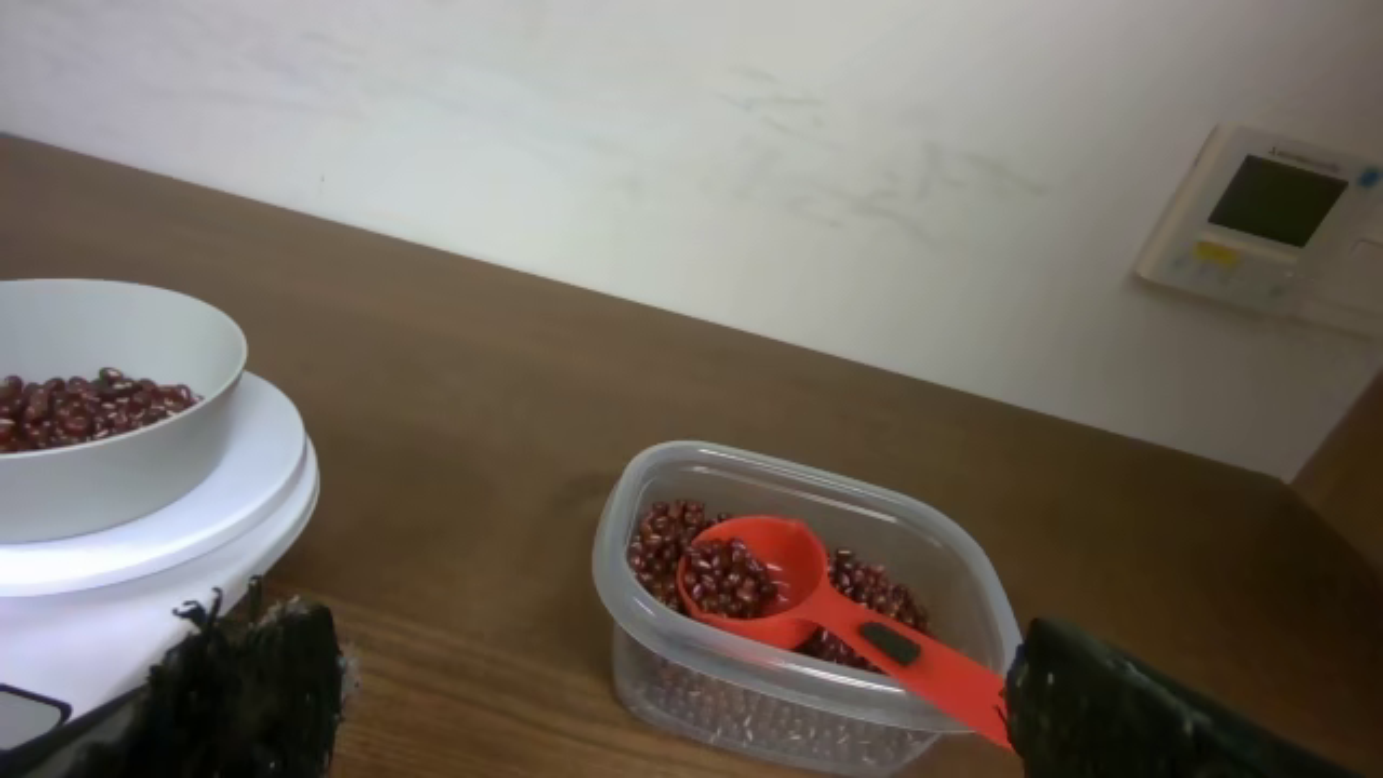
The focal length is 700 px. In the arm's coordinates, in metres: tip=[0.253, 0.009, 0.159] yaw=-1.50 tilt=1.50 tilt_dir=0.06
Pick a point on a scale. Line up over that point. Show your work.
Scale: pixel (94, 586)
Where the gripper would land: below the image
Error right in the image: about -0.172 m
Error up in the image: about 0.104 m
Image right, in the arm's axes = (cos(yaw), sin(yaw)) = (cos(-1.50), sin(-1.50)) = (0.071, -0.997)
Image up, in the arm's axes = (-sin(yaw), cos(yaw)) = (0.997, 0.071)
Move = error right * image right + error up * image up = -0.172 * (0.071, -0.997) + 0.104 * (0.997, 0.071) = (0.091, 0.179) m
Goal = tip + move = (0.253, 0.009) + (0.091, 0.179) = (0.344, 0.188) m
Distance to move = sqrt(0.091^2 + 0.179^2) = 0.201 m
Lined up already (within 0.02 m)? 0.201 >= 0.02, so no
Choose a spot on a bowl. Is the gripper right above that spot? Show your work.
Bowl: pixel (78, 325)
Where the gripper would land: below the image
Error right in the image: about -0.239 m
Error up in the image: about 0.198 m
Image right, in the arm's axes = (cos(yaw), sin(yaw)) = (cos(-1.50), sin(-1.50)) = (0.071, -0.997)
Image up, in the arm's axes = (-sin(yaw), cos(yaw)) = (0.997, 0.071)
Move = error right * image right + error up * image up = -0.239 * (0.071, -0.997) + 0.198 * (0.997, 0.071) = (0.180, 0.252) m
Goal = tip + move = (0.253, 0.009) + (0.180, 0.252) = (0.433, 0.261) m
Distance to move = sqrt(0.180^2 + 0.252^2) = 0.310 m
Lined up (within 0.02 m)? 0.310 >= 0.02, so no
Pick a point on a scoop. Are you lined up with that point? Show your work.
Scoop: pixel (938, 673)
Where the gripper would land: below the image
Error right in the image: about 0.103 m
Error up in the image: about 0.084 m
Image right, in the arm's axes = (cos(yaw), sin(yaw)) = (cos(-1.50), sin(-1.50)) = (0.071, -0.997)
Image up, in the arm's axes = (-sin(yaw), cos(yaw)) = (0.997, 0.071)
Move = error right * image right + error up * image up = 0.103 * (0.071, -0.997) + 0.084 * (0.997, 0.071) = (0.091, -0.097) m
Goal = tip + move = (0.253, 0.009) + (0.091, -0.097) = (0.344, -0.088) m
Distance to move = sqrt(0.091^2 + (-0.097)^2) = 0.133 m
Lined up (within 0.02 m)? 0.133 >= 0.02, so no
